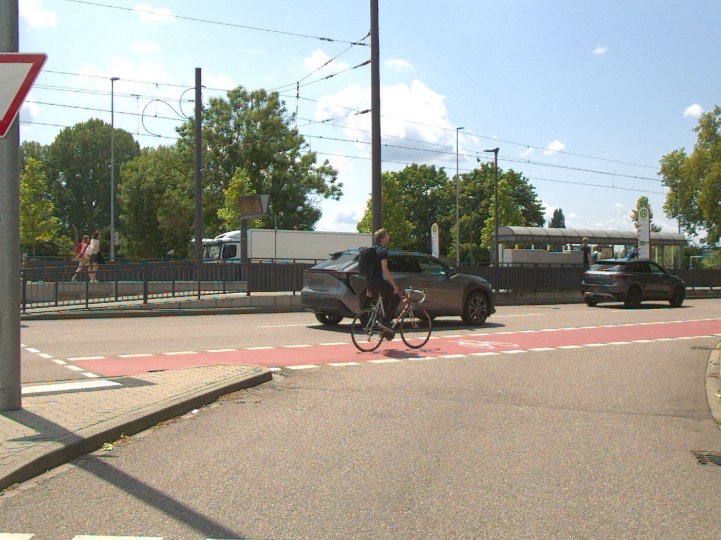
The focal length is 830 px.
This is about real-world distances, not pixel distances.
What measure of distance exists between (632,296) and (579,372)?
1630 centimetres

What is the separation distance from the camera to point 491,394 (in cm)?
950

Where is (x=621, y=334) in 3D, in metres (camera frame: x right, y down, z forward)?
(5.32, 1.24, 16.91)

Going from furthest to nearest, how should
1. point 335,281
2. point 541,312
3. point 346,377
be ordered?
1. point 541,312
2. point 335,281
3. point 346,377

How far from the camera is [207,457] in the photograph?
6.54 meters

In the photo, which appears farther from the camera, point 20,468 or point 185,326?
point 185,326

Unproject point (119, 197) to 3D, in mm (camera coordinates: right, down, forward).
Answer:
(-22739, -6583, 78222)

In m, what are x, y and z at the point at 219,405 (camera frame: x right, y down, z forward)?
(-1.48, 1.35, 8.69)

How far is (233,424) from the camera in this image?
774cm

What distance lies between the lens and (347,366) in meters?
11.7

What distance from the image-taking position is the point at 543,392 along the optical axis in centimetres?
971

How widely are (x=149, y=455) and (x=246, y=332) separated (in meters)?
9.97

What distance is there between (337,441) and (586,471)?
6.68 ft

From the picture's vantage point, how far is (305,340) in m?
15.1

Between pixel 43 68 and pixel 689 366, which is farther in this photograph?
pixel 689 366

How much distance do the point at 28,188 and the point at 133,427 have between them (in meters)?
45.4

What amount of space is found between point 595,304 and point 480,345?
14580 mm

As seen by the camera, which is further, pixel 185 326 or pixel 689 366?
pixel 185 326

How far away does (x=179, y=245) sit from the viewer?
7817 cm

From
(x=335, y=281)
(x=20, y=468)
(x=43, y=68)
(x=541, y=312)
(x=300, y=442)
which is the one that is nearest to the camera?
(x=20, y=468)

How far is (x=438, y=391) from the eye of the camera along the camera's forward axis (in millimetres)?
9673

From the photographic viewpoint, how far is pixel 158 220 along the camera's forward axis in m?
78.2

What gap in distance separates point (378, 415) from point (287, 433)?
1.17m
